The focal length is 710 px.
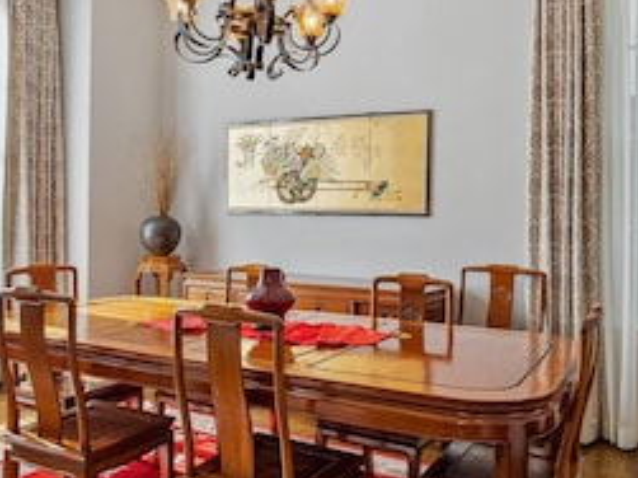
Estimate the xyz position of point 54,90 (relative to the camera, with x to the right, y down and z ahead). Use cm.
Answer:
(-189, -108, 509)

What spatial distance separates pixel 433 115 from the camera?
4.38 metres

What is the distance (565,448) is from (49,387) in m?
1.76

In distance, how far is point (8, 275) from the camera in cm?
360

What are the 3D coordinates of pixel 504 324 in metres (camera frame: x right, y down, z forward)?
(0.90, 0.41, 3.40)

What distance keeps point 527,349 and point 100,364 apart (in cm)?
155

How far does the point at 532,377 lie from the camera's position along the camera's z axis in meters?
2.11

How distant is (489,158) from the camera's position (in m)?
4.20

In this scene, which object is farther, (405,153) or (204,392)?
(405,153)

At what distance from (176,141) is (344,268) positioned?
1788mm

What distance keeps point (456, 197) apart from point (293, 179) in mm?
1199

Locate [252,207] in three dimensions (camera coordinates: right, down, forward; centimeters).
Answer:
(-47, -24, 513)

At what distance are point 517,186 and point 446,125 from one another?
0.60m

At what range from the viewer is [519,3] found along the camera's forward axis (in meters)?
4.07

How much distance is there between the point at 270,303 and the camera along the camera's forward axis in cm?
268

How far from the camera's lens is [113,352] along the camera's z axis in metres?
2.57

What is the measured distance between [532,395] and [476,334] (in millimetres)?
949

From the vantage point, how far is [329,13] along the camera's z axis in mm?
2690

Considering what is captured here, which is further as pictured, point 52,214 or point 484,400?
point 52,214

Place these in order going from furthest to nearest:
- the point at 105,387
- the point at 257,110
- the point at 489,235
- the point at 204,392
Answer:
the point at 257,110, the point at 489,235, the point at 105,387, the point at 204,392

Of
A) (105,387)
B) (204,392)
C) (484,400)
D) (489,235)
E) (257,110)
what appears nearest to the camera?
(484,400)

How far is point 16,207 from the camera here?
4955mm

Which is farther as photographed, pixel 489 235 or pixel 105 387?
pixel 489 235
